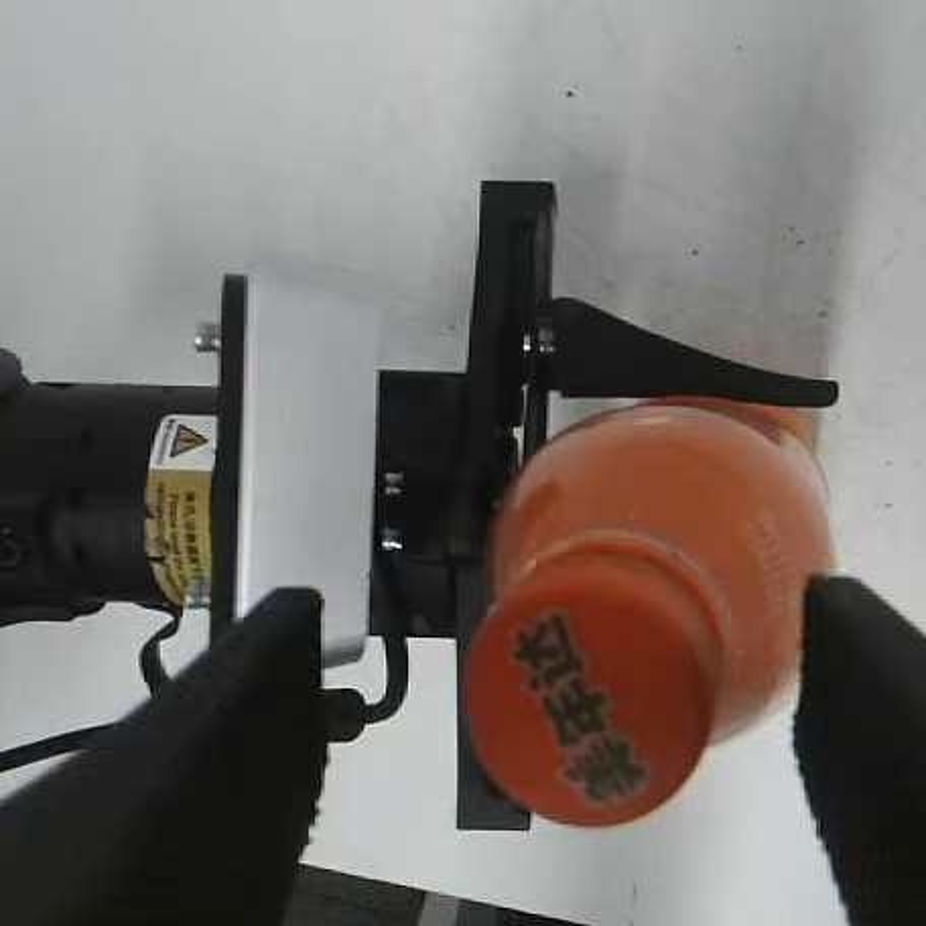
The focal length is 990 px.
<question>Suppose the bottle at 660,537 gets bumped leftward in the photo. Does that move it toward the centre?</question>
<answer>yes</answer>
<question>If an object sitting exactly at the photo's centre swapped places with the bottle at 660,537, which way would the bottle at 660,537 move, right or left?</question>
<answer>left</answer>
